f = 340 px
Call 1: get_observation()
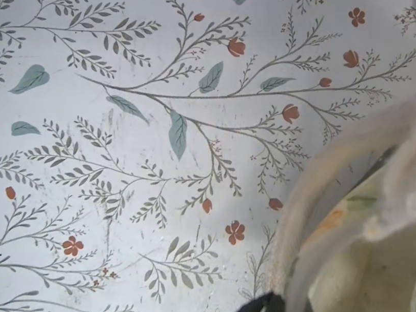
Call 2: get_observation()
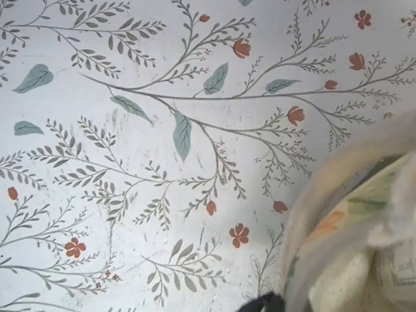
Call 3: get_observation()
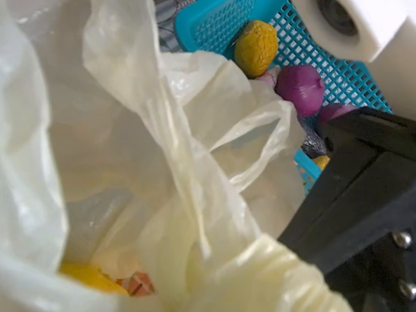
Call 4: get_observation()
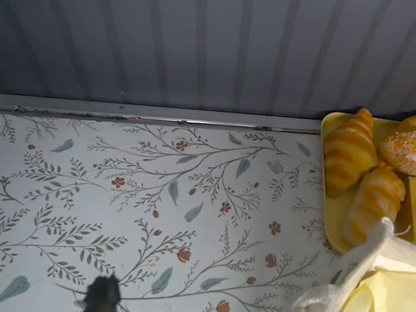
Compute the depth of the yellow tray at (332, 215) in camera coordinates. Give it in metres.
About 0.458 m
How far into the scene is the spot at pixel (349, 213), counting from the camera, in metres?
About 0.427 m
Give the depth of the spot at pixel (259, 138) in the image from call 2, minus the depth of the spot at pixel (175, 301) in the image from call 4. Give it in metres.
-0.127 m
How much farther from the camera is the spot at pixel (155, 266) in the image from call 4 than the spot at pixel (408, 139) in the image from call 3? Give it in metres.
0.325 m
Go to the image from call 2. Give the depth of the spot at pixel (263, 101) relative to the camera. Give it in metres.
About 0.297 m
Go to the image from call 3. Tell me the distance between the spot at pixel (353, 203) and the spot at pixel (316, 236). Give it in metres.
About 0.017 m
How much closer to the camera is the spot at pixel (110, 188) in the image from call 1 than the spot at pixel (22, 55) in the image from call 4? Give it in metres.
0.215 m
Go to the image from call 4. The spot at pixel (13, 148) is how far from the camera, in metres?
About 0.523 m
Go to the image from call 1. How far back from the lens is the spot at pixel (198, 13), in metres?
About 0.313 m
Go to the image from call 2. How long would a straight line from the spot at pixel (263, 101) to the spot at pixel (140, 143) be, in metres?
About 0.108 m
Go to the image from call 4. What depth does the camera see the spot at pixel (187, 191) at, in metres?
About 0.488 m
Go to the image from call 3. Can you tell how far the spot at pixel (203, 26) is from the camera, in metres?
About 0.341 m
